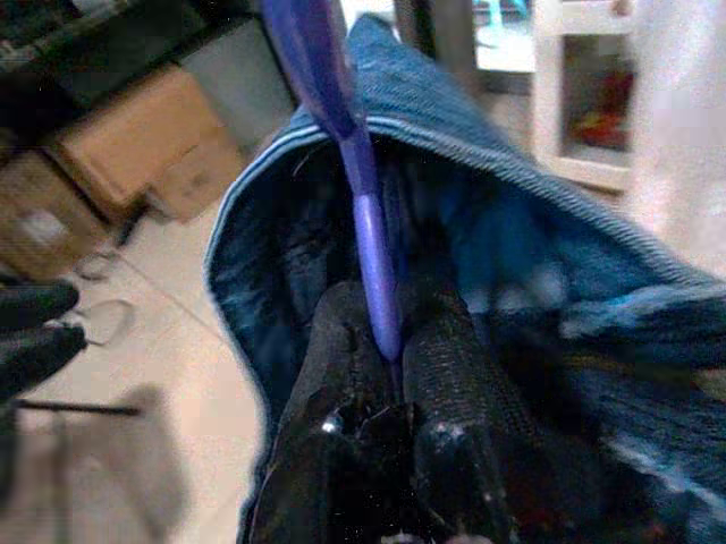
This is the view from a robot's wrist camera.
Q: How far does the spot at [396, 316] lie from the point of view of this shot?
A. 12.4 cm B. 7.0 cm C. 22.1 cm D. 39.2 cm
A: B
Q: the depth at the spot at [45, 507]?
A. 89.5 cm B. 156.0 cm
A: A
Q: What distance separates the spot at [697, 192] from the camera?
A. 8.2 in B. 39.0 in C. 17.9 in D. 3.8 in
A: C
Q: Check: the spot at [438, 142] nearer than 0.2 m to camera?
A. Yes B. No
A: A
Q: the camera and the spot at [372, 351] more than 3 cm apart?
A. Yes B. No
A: A
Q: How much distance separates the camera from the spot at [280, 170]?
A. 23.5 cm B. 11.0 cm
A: B
